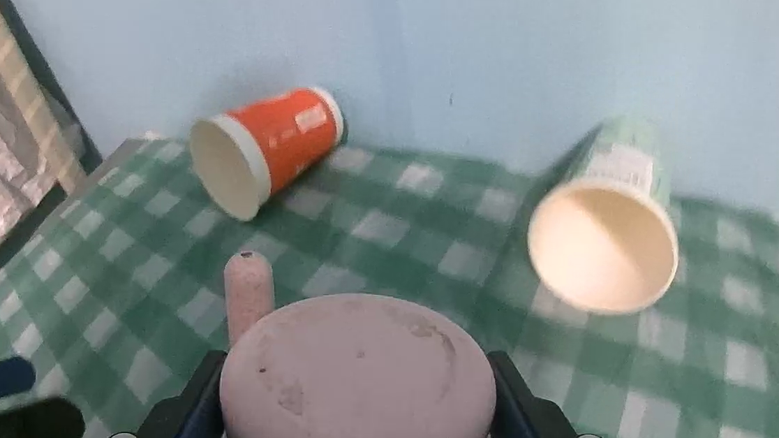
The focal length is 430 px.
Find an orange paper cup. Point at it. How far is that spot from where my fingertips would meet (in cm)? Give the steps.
Where the fingertips would meet: at (360, 369), depth ≈ 12.9 cm
Orange paper cup: at (260, 152), depth ≈ 29.3 cm
Ahead = object depth - fingertip depth = 29.3 - 12.9 = 16.4 cm
Right of the fingertips ≈ -6.9 cm
Down from the fingertips ≈ -10.5 cm
Distance = √(ahead² + right² + down²) = √(16.4² + (-6.9)² + (-10.5)²) = 20.7 cm
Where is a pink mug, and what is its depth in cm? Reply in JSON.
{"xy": [355, 425], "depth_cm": 8.1}
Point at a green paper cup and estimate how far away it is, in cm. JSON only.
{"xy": [610, 229], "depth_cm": 25.4}
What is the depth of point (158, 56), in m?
0.398
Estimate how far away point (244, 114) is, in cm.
30.0
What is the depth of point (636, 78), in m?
0.240
